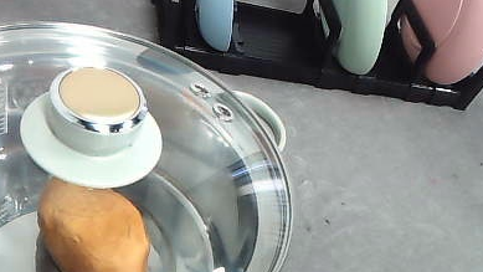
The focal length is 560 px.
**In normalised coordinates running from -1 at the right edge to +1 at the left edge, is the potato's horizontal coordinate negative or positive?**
positive

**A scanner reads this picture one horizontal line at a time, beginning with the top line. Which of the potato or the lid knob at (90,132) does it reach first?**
the lid knob

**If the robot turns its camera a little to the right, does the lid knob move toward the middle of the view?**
no

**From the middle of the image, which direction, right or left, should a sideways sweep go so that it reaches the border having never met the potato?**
right

